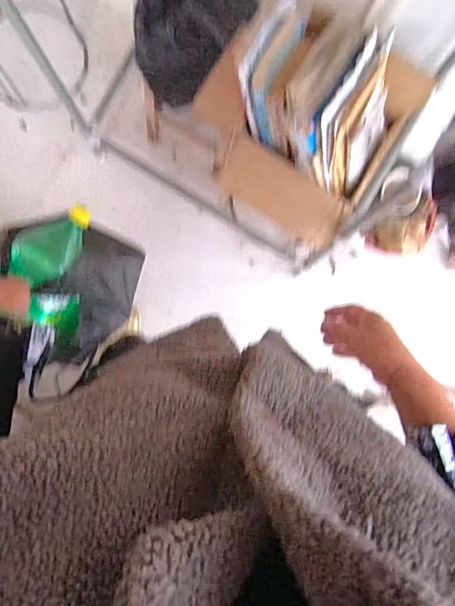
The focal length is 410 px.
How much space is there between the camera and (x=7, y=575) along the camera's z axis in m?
0.156

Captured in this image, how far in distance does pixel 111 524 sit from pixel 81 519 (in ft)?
0.042

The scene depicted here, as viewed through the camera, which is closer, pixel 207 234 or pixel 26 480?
pixel 26 480

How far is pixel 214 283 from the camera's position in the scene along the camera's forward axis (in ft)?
4.630

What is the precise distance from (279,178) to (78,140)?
0.738 m

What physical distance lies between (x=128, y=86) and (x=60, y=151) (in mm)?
301

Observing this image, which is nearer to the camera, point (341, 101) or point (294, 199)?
point (341, 101)

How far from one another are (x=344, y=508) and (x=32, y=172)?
1.427 metres

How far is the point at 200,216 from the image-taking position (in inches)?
54.11

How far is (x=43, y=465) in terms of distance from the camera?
0.192 meters

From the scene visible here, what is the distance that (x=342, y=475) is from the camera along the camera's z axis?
0.223 meters

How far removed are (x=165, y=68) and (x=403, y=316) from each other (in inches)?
42.78

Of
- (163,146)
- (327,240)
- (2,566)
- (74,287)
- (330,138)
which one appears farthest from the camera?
(163,146)

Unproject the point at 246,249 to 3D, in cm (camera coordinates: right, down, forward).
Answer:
(6.3, -17.9, 136.9)

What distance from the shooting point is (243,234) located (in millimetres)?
1358

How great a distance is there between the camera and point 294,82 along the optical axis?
71.5 centimetres

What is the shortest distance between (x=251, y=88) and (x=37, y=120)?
2.829 ft

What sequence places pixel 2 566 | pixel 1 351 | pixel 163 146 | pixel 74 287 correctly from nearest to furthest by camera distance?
pixel 2 566
pixel 1 351
pixel 74 287
pixel 163 146

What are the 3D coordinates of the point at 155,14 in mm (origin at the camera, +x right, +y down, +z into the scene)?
(-161, -646, 927)

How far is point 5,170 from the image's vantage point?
1.348m

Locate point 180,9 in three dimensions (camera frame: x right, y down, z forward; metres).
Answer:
(-0.101, -0.626, 0.882)

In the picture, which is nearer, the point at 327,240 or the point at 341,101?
the point at 341,101

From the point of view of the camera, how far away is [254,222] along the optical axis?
133.9 centimetres
